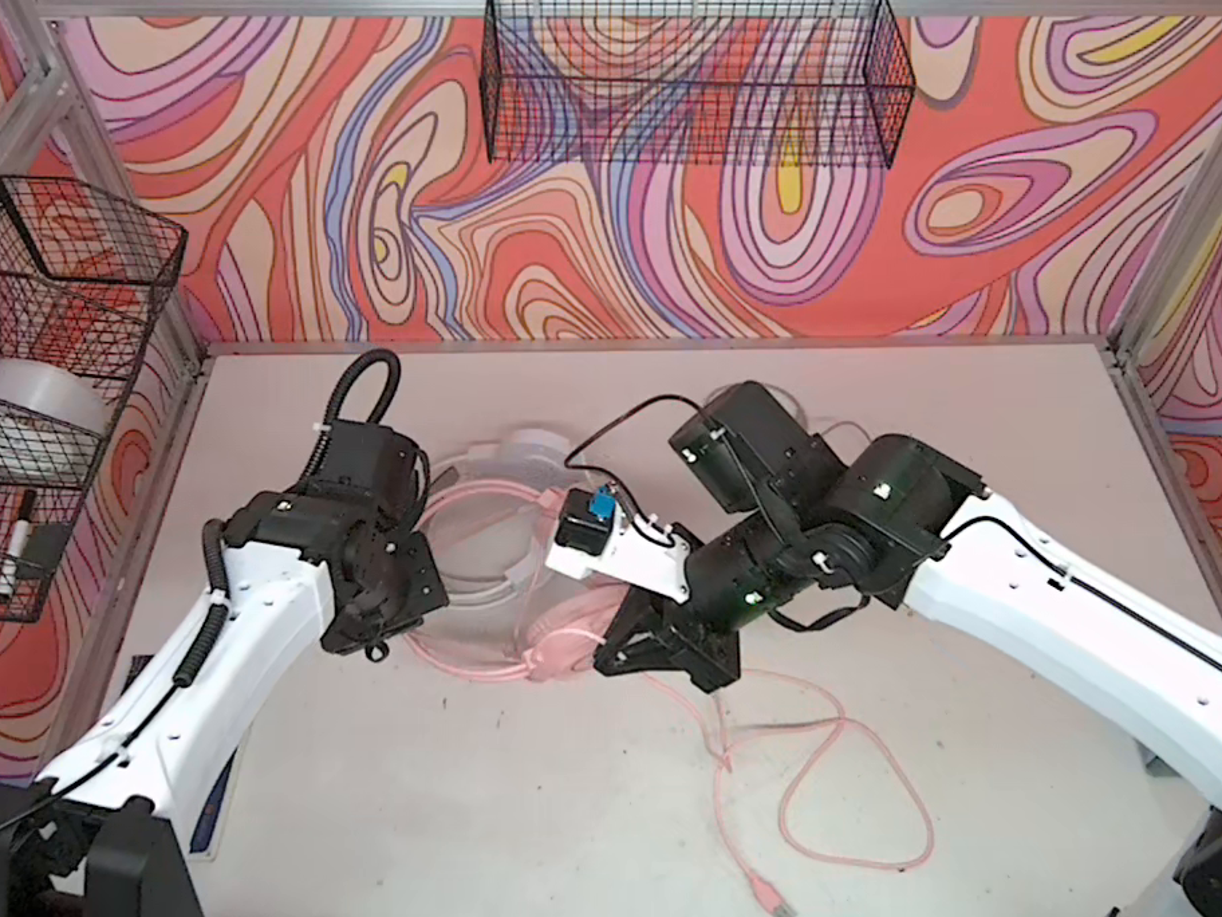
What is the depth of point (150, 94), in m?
1.02
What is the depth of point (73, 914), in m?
0.45
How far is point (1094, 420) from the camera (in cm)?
118.6
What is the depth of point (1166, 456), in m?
1.20
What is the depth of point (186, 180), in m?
1.09
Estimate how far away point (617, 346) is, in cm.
129.3
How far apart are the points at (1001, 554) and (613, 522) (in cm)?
22.4
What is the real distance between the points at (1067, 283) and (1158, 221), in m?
0.12
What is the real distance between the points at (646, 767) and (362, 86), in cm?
74.0
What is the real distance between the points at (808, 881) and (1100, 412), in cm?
68.9
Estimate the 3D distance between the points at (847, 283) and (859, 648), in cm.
47.8
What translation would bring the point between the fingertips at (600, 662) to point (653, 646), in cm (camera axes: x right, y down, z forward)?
3.6, -1.4, -1.1
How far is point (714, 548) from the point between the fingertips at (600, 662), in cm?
13.7
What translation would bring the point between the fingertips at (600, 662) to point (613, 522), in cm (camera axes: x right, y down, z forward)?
0.9, -10.6, -8.8
